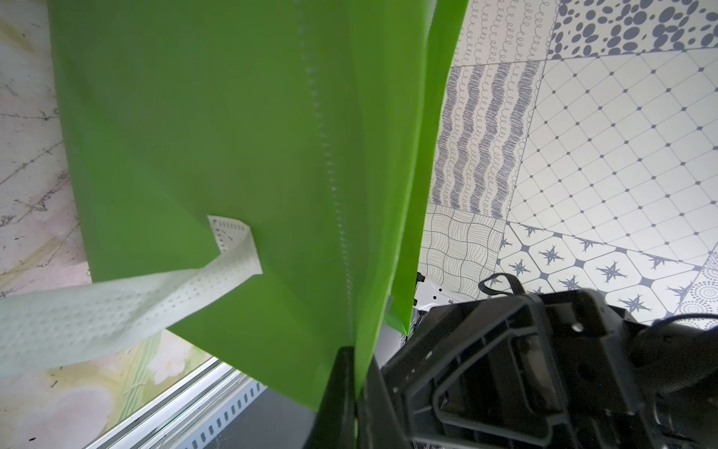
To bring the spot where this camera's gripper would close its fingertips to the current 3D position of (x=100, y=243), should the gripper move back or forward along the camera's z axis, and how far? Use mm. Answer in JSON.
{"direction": "forward", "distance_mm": 83}

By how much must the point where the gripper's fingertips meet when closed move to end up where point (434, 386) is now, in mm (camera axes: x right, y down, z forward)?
(33, 14, 8)

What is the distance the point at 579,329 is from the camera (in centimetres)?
12.0

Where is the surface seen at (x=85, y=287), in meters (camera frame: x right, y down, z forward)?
(-0.082, 0.020, 0.077)

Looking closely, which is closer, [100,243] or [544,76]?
[100,243]

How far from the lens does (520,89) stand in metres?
0.583

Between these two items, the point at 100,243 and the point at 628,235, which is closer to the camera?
the point at 100,243

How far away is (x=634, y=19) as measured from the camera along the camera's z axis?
1.492 ft

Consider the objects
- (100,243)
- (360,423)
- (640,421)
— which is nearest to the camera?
(360,423)

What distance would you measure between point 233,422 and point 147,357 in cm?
19.9

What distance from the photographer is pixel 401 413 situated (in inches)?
3.76

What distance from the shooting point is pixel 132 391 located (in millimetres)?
274

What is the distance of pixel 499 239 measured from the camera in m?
0.702

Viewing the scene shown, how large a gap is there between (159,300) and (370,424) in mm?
77

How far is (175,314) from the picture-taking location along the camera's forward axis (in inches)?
3.54

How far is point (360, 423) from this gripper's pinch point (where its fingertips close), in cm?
2.9

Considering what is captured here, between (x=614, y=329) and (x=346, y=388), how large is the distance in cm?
12.9

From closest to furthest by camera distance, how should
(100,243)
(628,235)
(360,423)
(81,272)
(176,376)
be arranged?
1. (360,423)
2. (100,243)
3. (81,272)
4. (176,376)
5. (628,235)

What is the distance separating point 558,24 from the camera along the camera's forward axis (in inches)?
20.32

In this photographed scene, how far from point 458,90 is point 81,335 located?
77.3cm

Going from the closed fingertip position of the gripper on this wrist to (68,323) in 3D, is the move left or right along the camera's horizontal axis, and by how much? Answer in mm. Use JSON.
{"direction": "left", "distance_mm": 83}

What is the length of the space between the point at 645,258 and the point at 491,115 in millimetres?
432

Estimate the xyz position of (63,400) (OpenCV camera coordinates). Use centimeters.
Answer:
(-26.5, 15.5, 22.9)

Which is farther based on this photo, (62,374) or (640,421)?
(62,374)

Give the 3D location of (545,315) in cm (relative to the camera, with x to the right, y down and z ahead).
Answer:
(9.7, 4.6, 12.8)

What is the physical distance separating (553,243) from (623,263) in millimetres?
127

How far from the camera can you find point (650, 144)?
0.482 metres
